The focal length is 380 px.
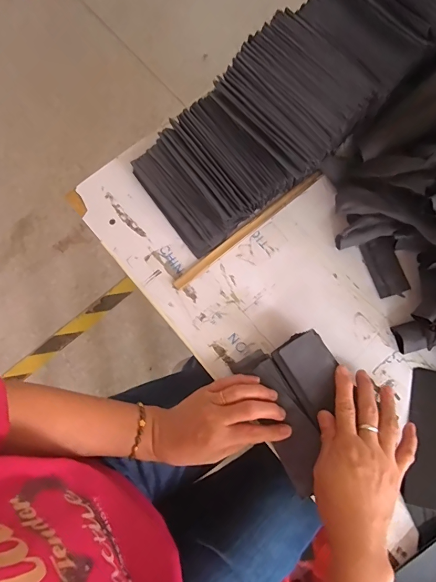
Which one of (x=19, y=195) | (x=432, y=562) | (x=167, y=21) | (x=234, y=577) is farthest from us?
(x=167, y=21)

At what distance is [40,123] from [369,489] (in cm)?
214.1

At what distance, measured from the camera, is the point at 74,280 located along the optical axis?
4.240ft

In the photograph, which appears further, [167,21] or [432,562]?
[167,21]

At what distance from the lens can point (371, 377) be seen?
0.455 metres

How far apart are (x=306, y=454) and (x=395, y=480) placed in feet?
0.296

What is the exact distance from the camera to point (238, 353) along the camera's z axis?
1.505 ft

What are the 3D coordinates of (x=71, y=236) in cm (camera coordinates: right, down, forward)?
(-50.9, -19.0, 130.8)

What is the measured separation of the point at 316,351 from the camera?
0.427m

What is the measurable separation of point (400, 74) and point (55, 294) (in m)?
1.154

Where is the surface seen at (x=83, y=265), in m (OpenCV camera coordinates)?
(-0.466, -0.088, 1.305)

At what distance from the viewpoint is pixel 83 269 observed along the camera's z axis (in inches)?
51.28

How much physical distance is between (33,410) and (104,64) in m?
1.872

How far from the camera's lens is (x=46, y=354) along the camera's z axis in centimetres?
121.5

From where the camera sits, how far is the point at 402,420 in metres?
0.436

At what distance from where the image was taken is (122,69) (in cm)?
178.5

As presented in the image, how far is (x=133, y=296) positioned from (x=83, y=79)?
1232 millimetres

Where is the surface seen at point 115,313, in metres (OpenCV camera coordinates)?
(-0.337, 0.073, 1.240)

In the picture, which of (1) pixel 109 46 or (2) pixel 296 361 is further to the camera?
(1) pixel 109 46

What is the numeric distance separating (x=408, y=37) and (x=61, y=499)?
0.590 metres

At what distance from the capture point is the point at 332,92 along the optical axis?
0.429m

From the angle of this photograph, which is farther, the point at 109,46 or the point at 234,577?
the point at 109,46

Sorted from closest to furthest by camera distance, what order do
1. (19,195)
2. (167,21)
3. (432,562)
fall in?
(432,562)
(19,195)
(167,21)
